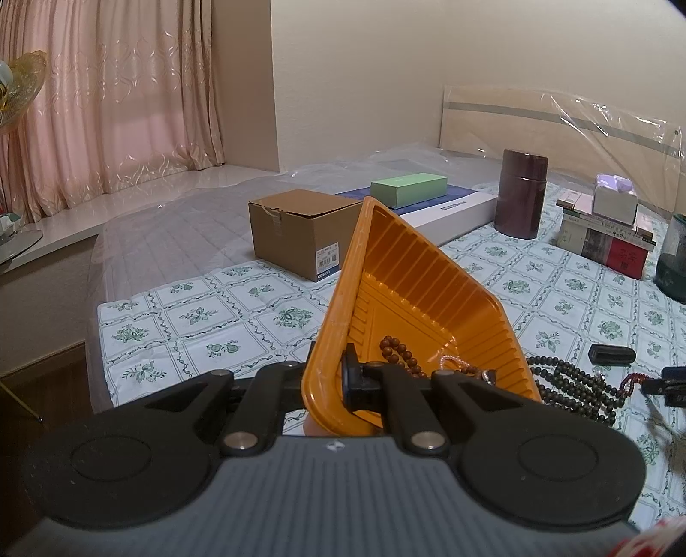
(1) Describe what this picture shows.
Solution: A gripper holds a tilted container with beaded strings in it over a table with a floral cloth, where boxes, a dark cylindrical container and more beads sit, with pink curtains in the background.
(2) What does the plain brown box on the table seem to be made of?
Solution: It seems to be made of cardboard.
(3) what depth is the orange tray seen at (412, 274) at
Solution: About 33.9cm.
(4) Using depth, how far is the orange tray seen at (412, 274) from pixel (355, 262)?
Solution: About 16.2cm.
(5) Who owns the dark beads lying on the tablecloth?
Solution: The photo can't show who owns the beads.
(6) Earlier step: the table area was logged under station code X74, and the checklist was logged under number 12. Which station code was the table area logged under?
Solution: The table area was logged under station code X74.
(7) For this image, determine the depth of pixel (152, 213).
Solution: About 88.5cm.
